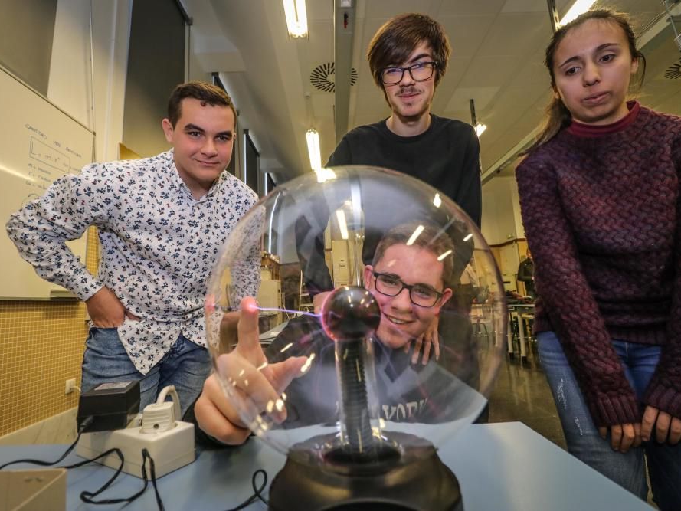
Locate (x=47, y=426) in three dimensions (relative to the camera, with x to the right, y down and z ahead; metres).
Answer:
(-1.28, 0.75, 1.63)

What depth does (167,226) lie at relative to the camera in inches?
42.6

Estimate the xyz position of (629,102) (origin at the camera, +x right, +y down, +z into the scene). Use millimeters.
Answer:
(646, -343, 843)

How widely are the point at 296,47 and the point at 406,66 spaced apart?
2821 mm

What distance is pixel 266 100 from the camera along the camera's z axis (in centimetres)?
422

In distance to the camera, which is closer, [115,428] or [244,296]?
[244,296]

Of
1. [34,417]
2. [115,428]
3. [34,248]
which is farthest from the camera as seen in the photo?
[34,417]

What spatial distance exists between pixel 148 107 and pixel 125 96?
29 cm

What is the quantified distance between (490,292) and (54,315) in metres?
1.99

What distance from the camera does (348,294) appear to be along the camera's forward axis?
1.07ft

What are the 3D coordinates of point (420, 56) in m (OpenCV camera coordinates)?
(0.20, -0.49, 0.92)

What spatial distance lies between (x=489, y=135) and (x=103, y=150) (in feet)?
16.8

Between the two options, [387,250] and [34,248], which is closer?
[387,250]

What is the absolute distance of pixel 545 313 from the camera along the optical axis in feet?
2.75

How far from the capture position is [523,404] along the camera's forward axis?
2783 mm

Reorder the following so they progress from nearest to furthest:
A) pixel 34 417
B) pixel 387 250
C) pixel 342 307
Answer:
pixel 342 307 < pixel 387 250 < pixel 34 417

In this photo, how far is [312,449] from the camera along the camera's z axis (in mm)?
367

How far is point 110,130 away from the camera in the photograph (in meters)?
2.03

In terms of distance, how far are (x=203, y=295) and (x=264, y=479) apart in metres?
0.78

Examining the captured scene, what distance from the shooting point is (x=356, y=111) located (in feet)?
14.9

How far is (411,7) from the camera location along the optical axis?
118 inches

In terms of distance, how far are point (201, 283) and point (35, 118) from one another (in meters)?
1.20

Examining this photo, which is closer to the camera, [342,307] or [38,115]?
[342,307]
